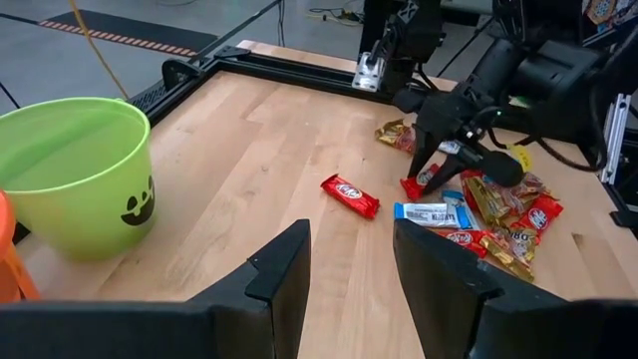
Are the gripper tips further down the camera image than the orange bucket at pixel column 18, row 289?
No
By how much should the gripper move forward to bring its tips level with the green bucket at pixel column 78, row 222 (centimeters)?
16.1 cm
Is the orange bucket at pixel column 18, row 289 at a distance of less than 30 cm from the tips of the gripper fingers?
Yes
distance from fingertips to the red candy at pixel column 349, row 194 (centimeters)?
31.8 cm
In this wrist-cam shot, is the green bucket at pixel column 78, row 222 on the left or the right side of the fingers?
Left
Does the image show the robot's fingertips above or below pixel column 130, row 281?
Above
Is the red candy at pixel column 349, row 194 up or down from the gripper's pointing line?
Down
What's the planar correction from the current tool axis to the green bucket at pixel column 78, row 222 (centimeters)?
22.9 cm to the left, 7.7 cm down
